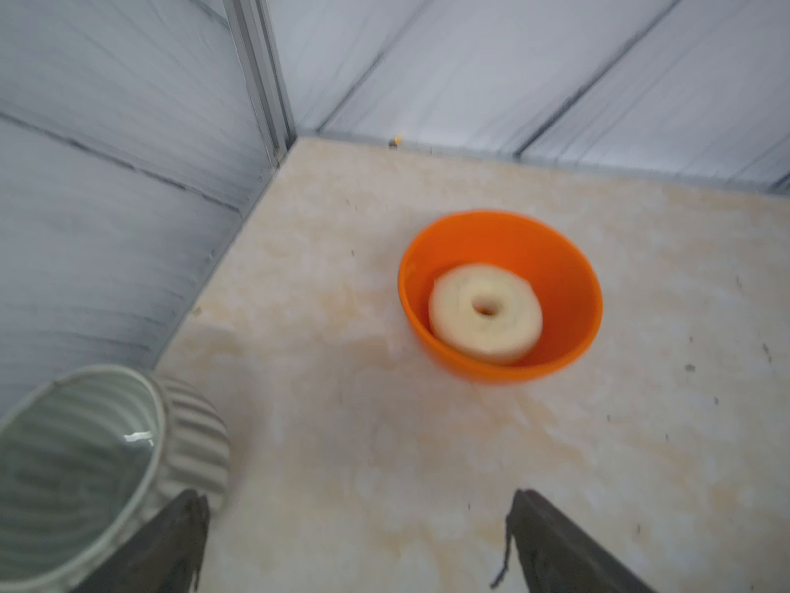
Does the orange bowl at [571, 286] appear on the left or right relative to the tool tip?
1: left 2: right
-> 2
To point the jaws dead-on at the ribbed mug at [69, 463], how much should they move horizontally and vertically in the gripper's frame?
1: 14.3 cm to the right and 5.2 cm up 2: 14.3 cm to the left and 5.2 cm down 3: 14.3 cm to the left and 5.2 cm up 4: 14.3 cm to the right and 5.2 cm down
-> 2
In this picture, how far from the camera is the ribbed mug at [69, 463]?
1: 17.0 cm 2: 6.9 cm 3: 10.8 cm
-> 1
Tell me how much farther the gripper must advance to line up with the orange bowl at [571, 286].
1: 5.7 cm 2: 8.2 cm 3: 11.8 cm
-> 3
